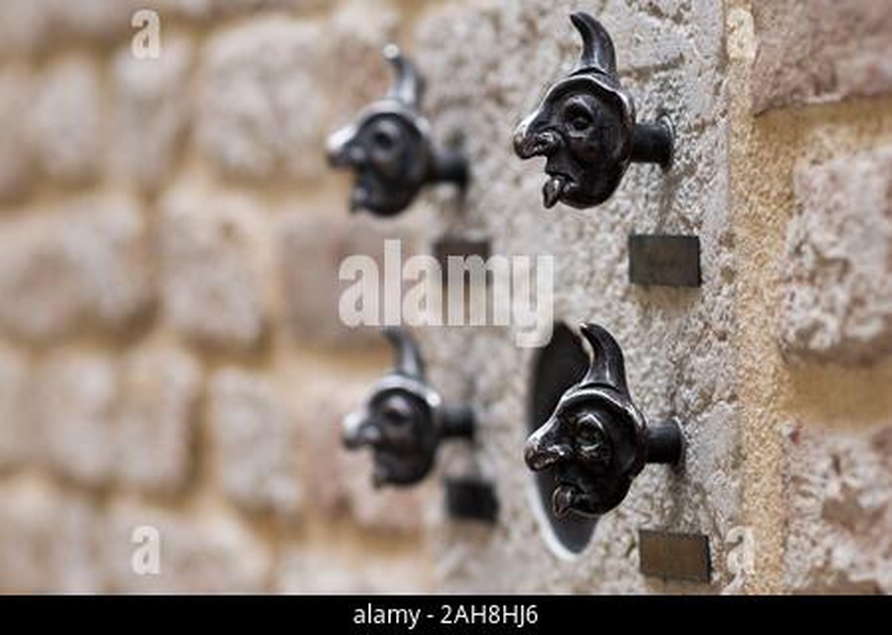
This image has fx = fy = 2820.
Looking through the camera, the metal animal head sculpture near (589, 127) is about 114.6 centimetres away.
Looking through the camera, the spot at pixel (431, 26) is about 142.7 centimetres away.
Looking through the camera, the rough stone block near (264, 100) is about 156.4 centimetres away.
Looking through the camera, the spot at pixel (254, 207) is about 158.4 centimetres away.
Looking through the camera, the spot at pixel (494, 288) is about 136.3 centimetres away.
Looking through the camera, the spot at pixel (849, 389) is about 109.6 centimetres away.
